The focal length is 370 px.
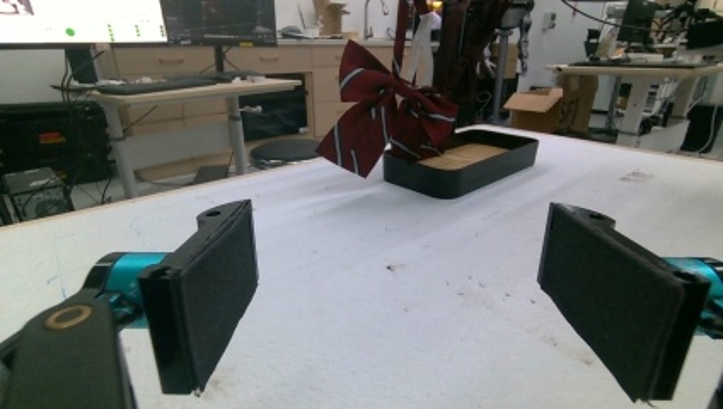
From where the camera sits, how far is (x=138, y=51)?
2.085 meters

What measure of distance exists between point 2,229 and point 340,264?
28.7 cm

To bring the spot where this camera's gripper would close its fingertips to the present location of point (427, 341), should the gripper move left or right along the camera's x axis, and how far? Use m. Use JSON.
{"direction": "right", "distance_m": 0.023}

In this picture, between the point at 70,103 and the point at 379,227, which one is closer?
the point at 379,227

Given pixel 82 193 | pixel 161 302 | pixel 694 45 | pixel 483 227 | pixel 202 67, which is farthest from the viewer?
pixel 202 67

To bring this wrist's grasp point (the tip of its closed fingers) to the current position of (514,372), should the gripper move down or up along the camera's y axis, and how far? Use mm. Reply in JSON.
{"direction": "down", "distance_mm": 69}

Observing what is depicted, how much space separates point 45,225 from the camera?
0.310 metres

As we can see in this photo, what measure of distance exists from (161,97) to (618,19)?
124.37 inches

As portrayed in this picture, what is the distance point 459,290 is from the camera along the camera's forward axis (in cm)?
22.5

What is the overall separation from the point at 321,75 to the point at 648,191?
2.725 meters

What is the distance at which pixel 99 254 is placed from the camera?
0.265m

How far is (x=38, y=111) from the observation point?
6.645 ft

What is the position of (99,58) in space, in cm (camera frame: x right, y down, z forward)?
(-146.9, -81.8, 205.6)

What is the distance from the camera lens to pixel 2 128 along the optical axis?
1.977 m

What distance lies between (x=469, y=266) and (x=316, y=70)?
279.9 centimetres

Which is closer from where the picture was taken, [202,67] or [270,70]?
[202,67]

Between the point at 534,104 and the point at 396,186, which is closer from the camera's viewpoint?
the point at 396,186

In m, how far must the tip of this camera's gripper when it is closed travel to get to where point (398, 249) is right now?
0.161

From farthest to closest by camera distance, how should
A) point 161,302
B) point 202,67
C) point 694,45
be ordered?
point 202,67 → point 694,45 → point 161,302

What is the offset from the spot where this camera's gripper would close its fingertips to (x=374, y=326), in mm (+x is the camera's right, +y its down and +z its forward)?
(-3, 57, 84)

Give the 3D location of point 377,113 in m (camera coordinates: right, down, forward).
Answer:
(0.015, -0.086, 0.347)

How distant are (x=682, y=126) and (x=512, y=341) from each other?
289.6 cm

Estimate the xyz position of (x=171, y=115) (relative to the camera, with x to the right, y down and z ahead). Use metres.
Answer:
(-1.140, -0.537, 2.205)

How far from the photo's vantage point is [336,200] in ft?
1.183

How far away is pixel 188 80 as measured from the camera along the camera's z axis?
4.870 ft

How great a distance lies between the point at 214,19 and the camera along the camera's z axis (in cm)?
168.9

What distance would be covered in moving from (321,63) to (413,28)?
2646 millimetres
